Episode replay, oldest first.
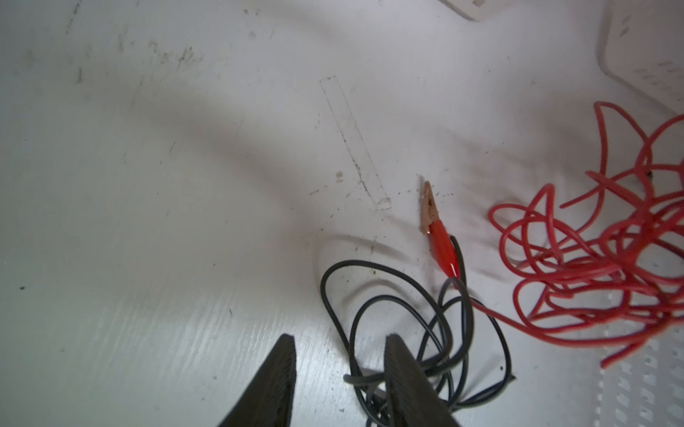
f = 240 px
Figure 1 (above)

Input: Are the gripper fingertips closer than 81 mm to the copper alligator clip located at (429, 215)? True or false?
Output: false
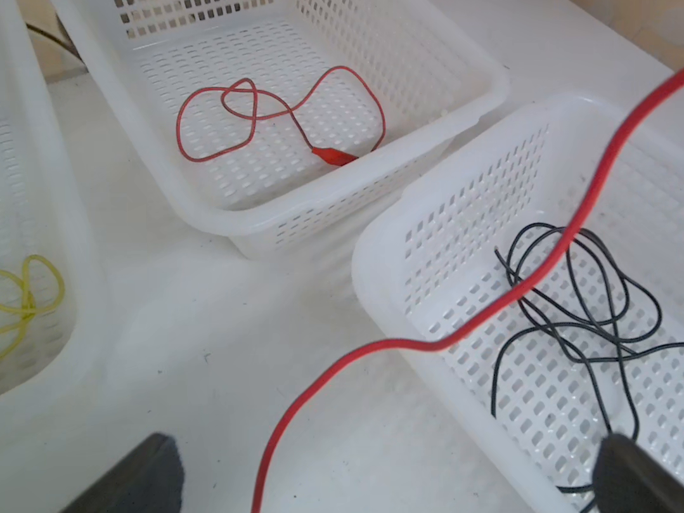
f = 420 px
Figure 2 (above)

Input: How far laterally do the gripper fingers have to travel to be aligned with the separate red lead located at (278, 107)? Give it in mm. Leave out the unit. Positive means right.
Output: -104
